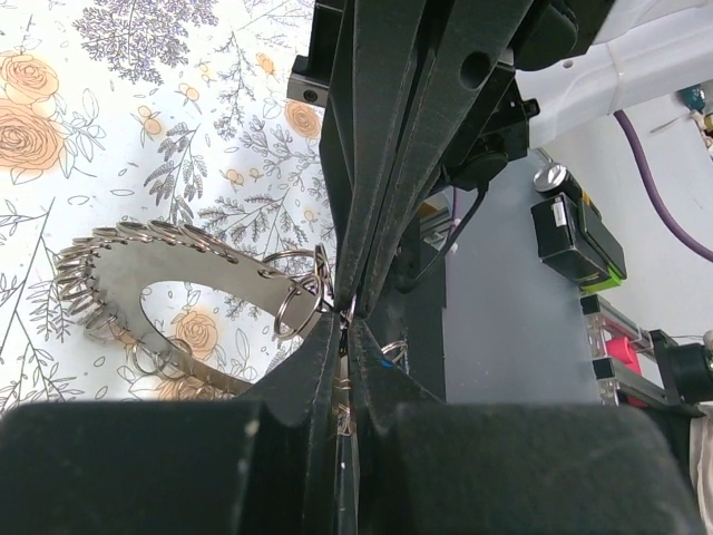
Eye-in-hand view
Query: Does the spot at pixel (235, 73) appear deeper in the image than the spot at pixel (380, 271)? Reply YES or NO.
Result: YES.
Query: what depth is the spot at pixel (322, 27) at
Use centimetres.
Result: 14.3cm.
Query: What depth would a depth sensor at the camera report for the spot at pixel (214, 212) (centimetres)?
Result: 29.5cm.
Query: Distance of the spot at pixel (271, 180) from the lens (centimetres)?
Result: 34.0cm.
